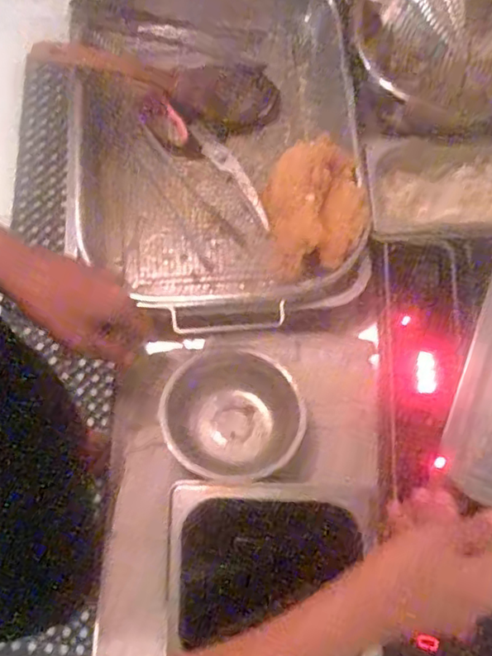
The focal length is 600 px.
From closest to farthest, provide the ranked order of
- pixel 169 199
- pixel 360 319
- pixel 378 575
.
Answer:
pixel 378 575 → pixel 360 319 → pixel 169 199

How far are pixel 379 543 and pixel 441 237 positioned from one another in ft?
0.98

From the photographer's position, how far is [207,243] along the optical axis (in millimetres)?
647

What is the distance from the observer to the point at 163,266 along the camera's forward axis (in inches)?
25.09

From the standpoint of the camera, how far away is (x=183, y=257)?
64.1 centimetres

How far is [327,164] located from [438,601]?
0.41 m

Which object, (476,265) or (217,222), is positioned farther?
(217,222)

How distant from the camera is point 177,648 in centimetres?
51.4

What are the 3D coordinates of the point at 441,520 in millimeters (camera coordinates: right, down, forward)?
(173, 171, 534)

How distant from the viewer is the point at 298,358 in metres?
0.62

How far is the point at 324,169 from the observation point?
591 millimetres

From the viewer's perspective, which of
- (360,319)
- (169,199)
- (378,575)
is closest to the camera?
(378,575)

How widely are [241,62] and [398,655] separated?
63.1 centimetres

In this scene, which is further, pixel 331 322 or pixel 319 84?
pixel 319 84

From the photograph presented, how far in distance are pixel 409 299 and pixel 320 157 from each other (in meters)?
0.16

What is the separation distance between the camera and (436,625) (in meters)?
0.51

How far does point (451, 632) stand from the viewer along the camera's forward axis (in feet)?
1.65

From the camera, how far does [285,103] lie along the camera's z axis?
691 mm

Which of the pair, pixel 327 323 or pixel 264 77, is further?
pixel 264 77

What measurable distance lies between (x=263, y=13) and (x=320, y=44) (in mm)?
73

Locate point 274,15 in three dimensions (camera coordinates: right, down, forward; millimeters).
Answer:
(31, -351, 700)

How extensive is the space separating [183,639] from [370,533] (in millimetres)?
191

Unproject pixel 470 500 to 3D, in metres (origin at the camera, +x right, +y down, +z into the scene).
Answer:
(0.195, 0.150, 0.526)
